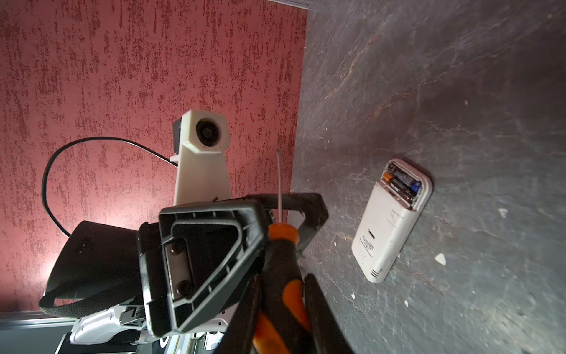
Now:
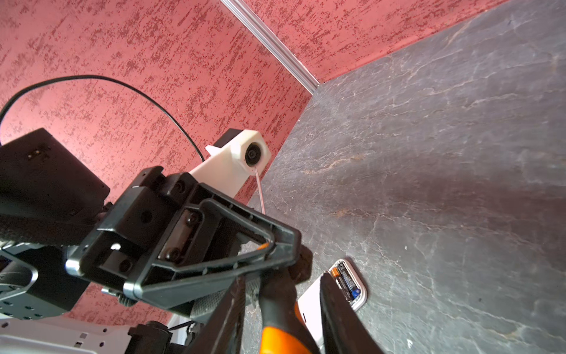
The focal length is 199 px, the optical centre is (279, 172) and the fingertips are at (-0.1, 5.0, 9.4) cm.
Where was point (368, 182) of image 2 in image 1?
[396, 57]
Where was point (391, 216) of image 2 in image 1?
[435, 77]
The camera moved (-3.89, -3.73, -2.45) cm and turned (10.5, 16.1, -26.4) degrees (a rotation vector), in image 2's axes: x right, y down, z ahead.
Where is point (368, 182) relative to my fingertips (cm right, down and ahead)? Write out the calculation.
Match in image 1: (396, 57)
Lens distortion: small, but non-square pixels can throw off triangulation
Depth by eye: about 30.5 cm
Right of the camera = (x - centre x) * depth / focal length = (368 - 279) * 30.5 / 199 = 13.6 cm
Down from the camera = (y - centre y) * depth / focal length = (182 - 172) * 30.5 / 199 = 1.5 cm
From the fingertips = (right, down, depth) - fingertips = (13.6, 1.5, 30.5) - (-0.1, 5.0, 9.4) = (13.7, -3.5, 21.1) cm
Between the fingers? no
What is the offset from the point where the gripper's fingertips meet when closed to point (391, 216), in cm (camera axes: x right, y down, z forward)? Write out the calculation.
Match in image 1: (435, 77)
Lens distortion: small, but non-square pixels can throw off triangulation
Depth by eye: about 24.9 cm
Right of the camera: about 14.0 cm
Down from the camera: about 5.3 cm
From the fingertips = (right, down, depth) - fingertips = (14.0, 5.3, 24.9) - (-0.1, 5.0, 9.4) = (14.1, 0.3, 15.5) cm
Between the fingers? no
